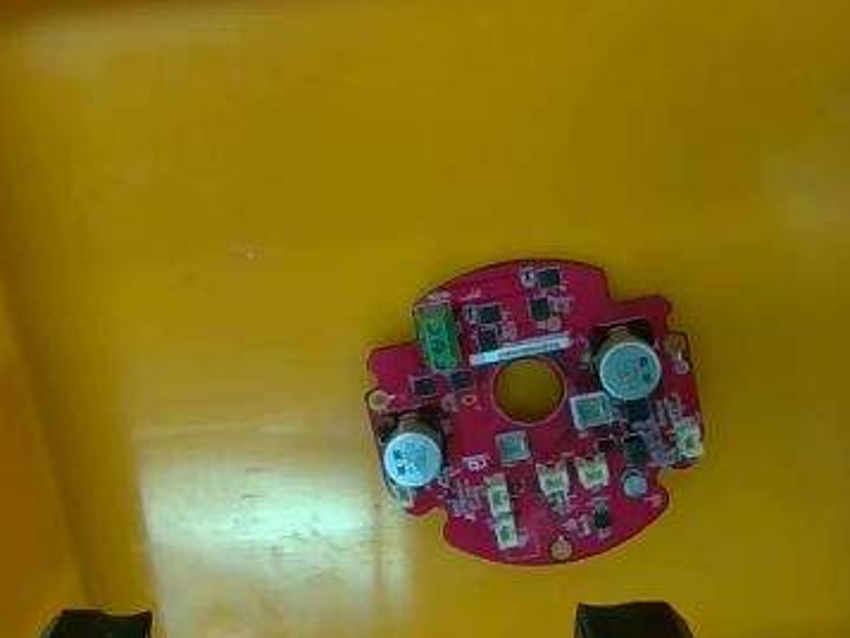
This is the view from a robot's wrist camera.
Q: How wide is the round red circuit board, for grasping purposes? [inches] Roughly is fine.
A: Around 3in
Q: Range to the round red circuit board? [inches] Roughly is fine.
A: Around 11in
